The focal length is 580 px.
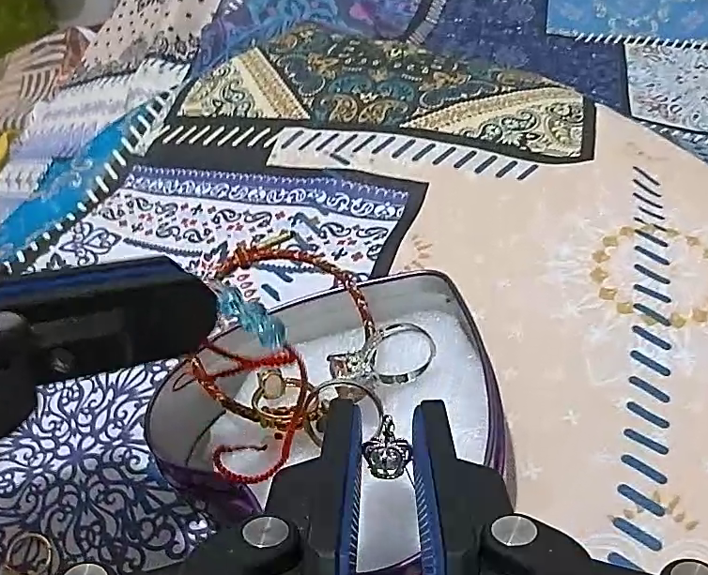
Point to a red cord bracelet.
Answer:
(245, 370)

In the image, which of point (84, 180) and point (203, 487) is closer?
point (203, 487)

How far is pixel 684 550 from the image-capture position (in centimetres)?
11.8

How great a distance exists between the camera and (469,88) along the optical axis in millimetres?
304

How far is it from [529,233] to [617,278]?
43 mm

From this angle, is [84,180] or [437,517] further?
[84,180]

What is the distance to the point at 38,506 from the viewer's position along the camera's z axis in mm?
174

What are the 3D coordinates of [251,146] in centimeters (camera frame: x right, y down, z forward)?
(-5.5, -7.5, 30.0)

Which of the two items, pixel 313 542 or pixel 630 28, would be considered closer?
pixel 313 542

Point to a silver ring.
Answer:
[397, 355]

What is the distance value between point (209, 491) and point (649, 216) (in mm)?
194

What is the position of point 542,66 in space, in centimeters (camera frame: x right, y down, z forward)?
(17.4, -20.6, 49.2)

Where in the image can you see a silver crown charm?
(387, 453)

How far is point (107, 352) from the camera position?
0.10 meters

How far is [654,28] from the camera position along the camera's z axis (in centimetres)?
49.6

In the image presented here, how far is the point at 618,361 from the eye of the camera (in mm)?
170

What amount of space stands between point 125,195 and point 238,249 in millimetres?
93

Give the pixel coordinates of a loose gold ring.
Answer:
(24, 561)

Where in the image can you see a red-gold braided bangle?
(300, 259)

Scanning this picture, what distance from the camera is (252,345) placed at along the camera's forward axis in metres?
0.18

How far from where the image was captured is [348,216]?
0.857 ft

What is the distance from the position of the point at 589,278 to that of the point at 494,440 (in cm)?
9.8

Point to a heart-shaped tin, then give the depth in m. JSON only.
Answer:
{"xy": [459, 319], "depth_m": 0.161}
